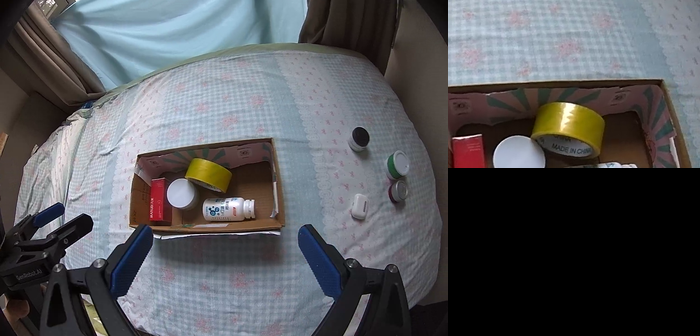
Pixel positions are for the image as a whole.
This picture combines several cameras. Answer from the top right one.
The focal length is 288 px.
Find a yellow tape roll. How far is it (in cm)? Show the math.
Pixel: (568, 128)
Edges: (534, 123), (603, 135)
Span in pixels = sqrt((603 - 534)**2 + (135 - 123)**2) = 70 px
Physical span ~ 9.0 cm
Distance = focal length * physical span / span in pixels = 288 * 9.0 / 70 = 37.0 cm
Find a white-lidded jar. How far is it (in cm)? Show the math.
Pixel: (518, 160)
Edges: (492, 162), (545, 162)
Span in pixels = 545 - 492 = 53 px
Physical span ~ 6.9 cm
Distance = focal length * physical span / span in pixels = 288 * 6.9 / 53 = 37.5 cm
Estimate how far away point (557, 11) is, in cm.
53.3
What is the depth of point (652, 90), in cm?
39.9
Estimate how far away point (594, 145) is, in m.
0.358
